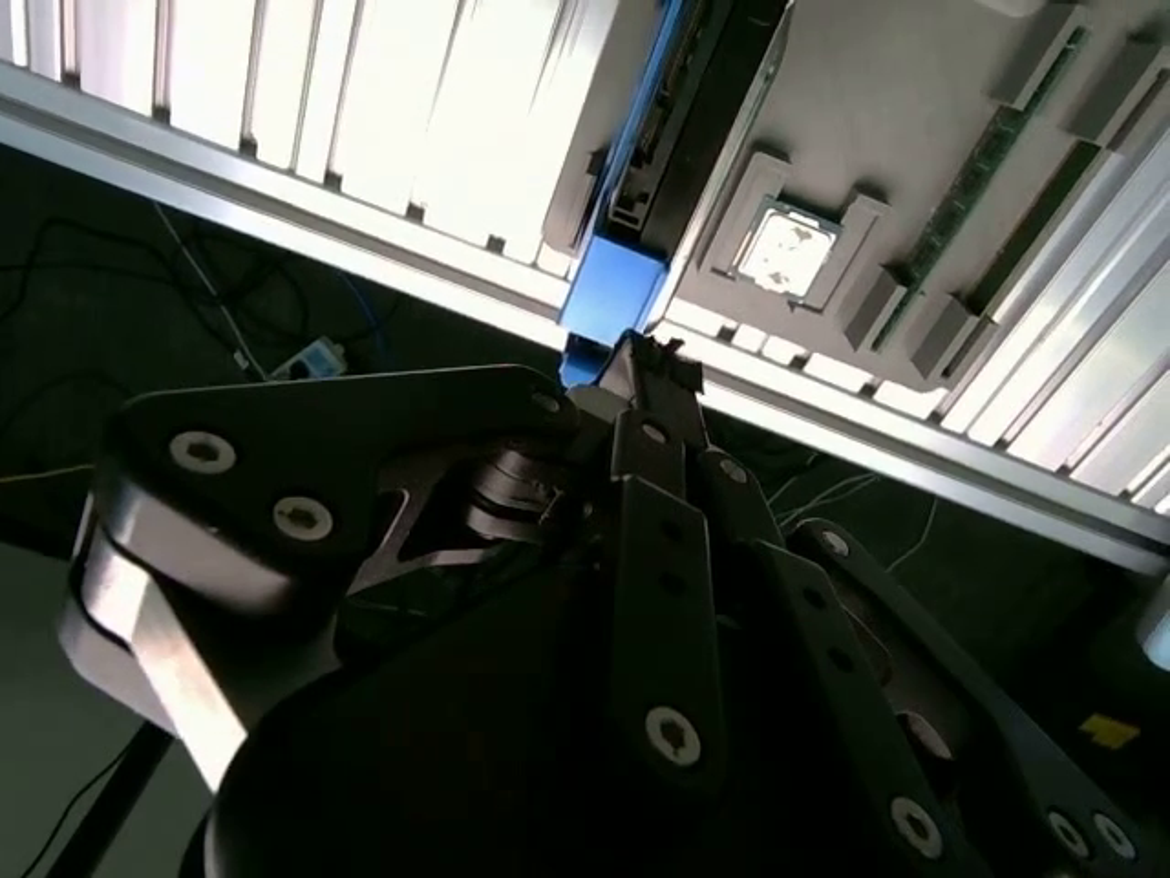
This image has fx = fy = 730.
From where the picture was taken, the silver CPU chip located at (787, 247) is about 0.312 m away.
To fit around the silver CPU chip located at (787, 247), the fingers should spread 0.035 m.
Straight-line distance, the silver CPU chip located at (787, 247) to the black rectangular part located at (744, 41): 0.167 m.
